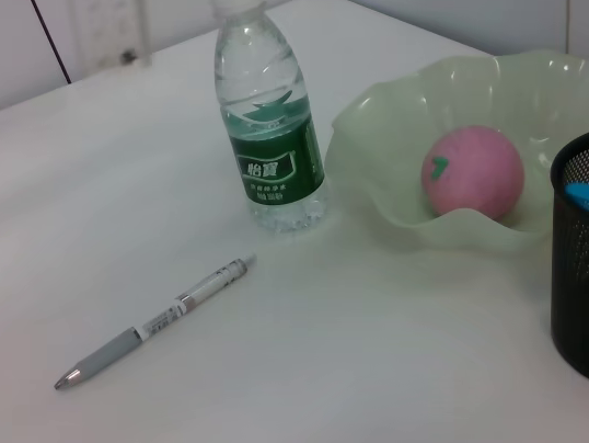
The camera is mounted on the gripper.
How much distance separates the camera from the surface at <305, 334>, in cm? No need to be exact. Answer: 40 cm
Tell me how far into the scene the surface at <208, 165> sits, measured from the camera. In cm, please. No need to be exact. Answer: 58 cm
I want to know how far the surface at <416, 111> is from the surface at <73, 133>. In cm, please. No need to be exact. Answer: 37 cm
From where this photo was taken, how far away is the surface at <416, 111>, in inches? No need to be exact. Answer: 20 in
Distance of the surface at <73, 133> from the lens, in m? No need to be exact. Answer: 0.69 m
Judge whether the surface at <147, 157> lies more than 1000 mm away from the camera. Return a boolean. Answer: False
